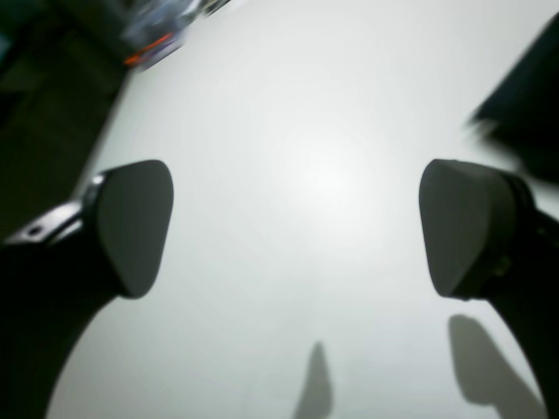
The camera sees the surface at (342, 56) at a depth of 35.4 cm.
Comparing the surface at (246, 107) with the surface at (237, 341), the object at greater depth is the surface at (246, 107).
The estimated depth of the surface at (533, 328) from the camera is 6.0 cm.
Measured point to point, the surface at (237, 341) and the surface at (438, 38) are 32.0 cm apart.
